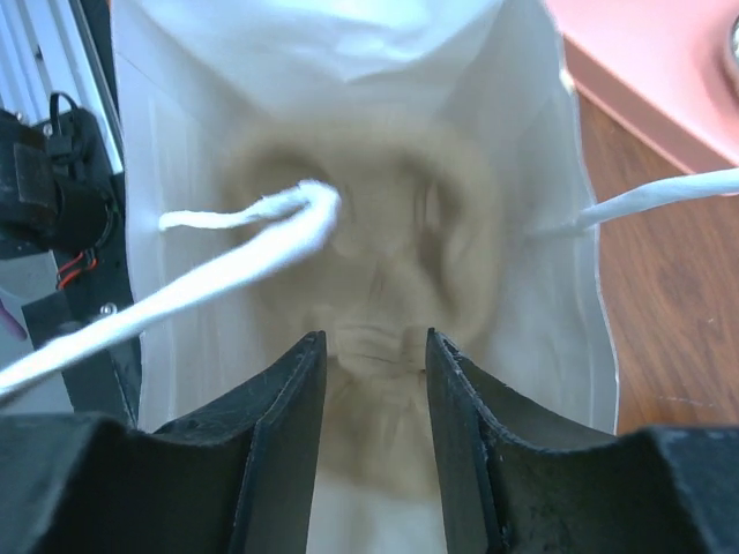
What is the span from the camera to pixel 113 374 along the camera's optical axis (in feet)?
1.295

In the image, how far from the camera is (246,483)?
6.7 cm

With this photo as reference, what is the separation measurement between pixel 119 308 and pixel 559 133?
0.396 meters

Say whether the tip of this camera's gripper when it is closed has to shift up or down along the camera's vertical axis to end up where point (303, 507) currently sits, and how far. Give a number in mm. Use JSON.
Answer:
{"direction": "down", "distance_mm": 39}

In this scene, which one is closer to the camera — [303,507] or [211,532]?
[211,532]

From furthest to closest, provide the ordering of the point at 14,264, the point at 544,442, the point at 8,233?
the point at 14,264
the point at 8,233
the point at 544,442

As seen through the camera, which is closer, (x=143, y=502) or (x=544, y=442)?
(x=143, y=502)

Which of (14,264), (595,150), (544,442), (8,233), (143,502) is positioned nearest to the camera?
(143,502)

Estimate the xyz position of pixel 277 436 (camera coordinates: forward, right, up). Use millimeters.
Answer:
(85, -19, -29)

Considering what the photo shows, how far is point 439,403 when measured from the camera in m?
0.126

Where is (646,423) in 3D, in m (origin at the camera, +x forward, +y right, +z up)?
(0.358, 0.213, -0.110)

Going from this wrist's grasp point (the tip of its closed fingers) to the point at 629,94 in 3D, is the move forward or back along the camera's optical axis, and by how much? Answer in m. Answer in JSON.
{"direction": "forward", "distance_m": 0.196}

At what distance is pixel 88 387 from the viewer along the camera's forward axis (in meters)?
0.396

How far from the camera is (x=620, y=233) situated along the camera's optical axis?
1.206ft

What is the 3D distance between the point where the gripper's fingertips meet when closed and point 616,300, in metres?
0.289

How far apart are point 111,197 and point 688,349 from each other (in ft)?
1.646

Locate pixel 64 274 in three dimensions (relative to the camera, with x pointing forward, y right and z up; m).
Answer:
(0.400, -0.280, 0.009)

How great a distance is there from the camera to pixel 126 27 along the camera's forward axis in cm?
12.2

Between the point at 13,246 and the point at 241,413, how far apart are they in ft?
1.049

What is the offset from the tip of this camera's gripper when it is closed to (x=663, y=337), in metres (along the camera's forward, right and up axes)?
(0.211, 0.229, -0.025)

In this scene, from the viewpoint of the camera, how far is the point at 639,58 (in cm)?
36.1

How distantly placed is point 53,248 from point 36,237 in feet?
0.155

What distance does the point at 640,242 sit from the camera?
1.200ft

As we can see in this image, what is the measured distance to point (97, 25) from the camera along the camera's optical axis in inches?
16.64

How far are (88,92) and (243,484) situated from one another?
477 mm

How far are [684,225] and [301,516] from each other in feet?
1.247

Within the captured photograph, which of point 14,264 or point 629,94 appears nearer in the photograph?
point 629,94
